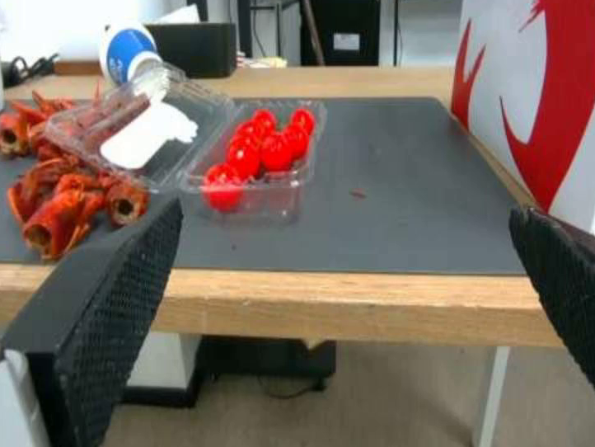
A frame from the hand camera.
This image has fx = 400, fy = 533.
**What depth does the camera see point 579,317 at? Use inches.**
approx. 3.6 inches

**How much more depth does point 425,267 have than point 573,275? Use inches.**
approx. 6.6 inches

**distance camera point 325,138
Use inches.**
approx. 18.3 inches

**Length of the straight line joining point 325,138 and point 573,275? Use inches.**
approx. 15.1 inches

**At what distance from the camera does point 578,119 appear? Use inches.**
approx. 10.0 inches

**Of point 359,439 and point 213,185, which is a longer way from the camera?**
point 359,439

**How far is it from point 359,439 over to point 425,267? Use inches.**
approx. 37.9 inches

